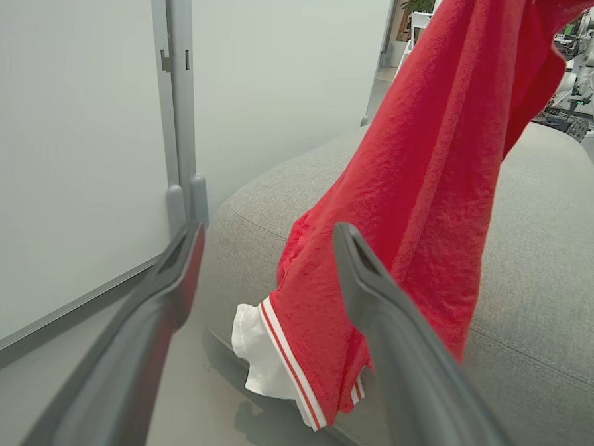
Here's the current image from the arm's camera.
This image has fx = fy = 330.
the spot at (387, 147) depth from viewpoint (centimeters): 23
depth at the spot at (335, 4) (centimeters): 94
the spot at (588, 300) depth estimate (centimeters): 34
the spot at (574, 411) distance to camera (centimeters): 28
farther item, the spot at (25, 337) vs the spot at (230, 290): spot at (25, 337)
